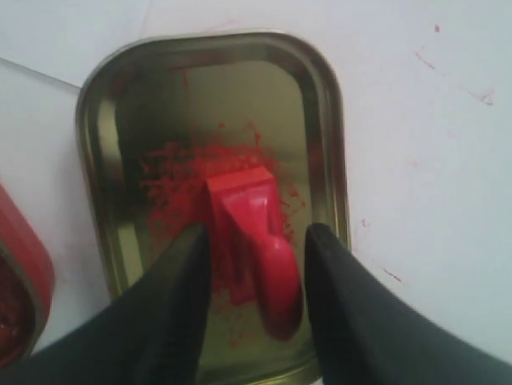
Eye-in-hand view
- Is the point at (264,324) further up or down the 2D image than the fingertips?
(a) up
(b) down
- (b)
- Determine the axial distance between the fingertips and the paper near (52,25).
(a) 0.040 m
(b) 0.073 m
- (a)
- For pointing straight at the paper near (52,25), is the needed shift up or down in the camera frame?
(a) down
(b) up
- (b)
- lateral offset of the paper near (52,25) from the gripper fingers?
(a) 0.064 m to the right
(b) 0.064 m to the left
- (b)
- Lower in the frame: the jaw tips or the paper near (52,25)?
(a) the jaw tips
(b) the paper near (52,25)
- (a)
